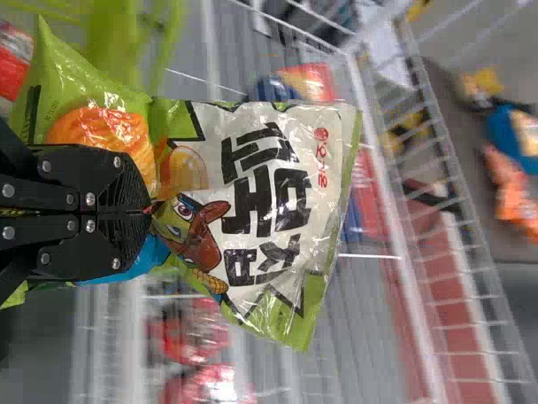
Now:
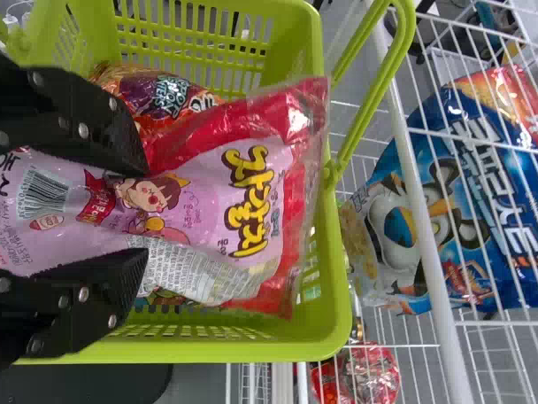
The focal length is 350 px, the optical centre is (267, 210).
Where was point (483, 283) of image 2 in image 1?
hidden
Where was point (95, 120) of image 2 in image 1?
moved
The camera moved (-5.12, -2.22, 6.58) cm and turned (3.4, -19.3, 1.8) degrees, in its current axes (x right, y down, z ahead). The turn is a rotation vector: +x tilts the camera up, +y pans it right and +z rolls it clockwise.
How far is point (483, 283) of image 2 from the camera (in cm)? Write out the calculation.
Match in image 1: hidden, so can't triangulate
Depth ≈ 37.1 cm
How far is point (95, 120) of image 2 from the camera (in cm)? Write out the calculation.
Match in image 1: it moved, so can't triangulate
Depth ≈ 13.0 cm
